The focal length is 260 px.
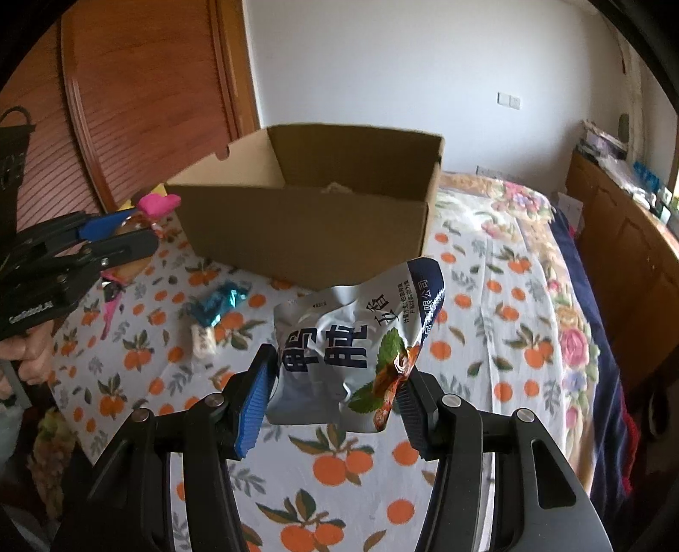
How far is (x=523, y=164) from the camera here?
1480 mm

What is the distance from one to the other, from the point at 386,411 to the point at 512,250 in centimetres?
34.5

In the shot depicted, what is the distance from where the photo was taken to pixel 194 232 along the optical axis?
0.30 meters

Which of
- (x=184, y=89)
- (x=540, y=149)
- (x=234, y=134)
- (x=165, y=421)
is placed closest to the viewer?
(x=165, y=421)

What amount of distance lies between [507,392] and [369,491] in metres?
0.14

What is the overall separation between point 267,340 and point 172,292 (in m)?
0.16

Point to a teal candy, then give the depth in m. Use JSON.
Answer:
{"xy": [221, 304], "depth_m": 0.256}

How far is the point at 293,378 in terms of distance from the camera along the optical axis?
0.09 m

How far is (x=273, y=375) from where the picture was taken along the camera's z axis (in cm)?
10.0

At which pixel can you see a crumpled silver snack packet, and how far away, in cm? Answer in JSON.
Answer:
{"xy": [347, 345], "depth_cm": 8.9}

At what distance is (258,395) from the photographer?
8.3cm

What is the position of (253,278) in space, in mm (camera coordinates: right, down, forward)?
(-103, 3, 307)

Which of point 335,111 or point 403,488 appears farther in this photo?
point 335,111

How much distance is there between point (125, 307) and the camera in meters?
0.28

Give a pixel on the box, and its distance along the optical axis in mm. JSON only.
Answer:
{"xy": [322, 237], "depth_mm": 225}

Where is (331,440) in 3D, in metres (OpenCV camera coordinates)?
(-0.006, 0.126, 0.173)

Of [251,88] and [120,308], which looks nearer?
[120,308]

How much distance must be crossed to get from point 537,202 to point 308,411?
1279 mm

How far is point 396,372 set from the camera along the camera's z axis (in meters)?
0.08

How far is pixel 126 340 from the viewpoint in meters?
0.24
